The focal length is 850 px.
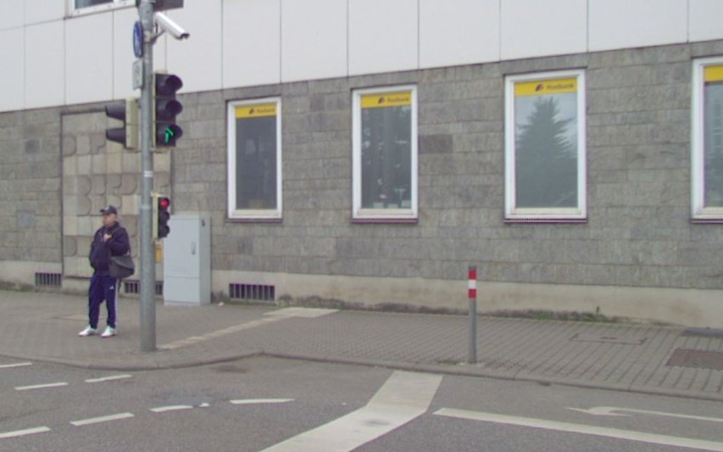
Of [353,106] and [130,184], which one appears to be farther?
[130,184]

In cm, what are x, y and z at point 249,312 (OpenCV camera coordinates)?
(-174, 131, 1308)

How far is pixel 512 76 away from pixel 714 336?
3996mm

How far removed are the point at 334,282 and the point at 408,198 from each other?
1708mm

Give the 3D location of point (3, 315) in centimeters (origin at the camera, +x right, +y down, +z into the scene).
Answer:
(-573, 141, 1295)

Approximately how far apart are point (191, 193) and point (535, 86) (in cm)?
581

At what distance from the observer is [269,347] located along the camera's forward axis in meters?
9.90

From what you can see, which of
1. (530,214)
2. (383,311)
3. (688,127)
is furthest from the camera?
(383,311)

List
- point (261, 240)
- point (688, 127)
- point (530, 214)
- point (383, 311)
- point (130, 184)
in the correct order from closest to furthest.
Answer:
point (688, 127) → point (530, 214) → point (383, 311) → point (261, 240) → point (130, 184)

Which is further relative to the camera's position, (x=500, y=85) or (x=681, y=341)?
(x=500, y=85)

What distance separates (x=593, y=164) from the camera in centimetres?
1136

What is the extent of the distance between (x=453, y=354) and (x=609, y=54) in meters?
4.47

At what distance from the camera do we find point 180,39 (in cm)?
900

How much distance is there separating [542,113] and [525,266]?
2.01 m

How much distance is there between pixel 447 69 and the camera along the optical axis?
1211cm

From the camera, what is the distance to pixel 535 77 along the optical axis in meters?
11.7

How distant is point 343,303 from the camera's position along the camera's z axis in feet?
42.4

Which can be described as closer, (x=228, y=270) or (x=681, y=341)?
(x=681, y=341)

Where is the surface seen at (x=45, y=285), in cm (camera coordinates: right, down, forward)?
(-618, 115, 1593)

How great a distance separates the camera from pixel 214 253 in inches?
546

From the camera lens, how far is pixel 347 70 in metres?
12.8

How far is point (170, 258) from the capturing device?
13.9 metres

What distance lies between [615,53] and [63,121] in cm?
968
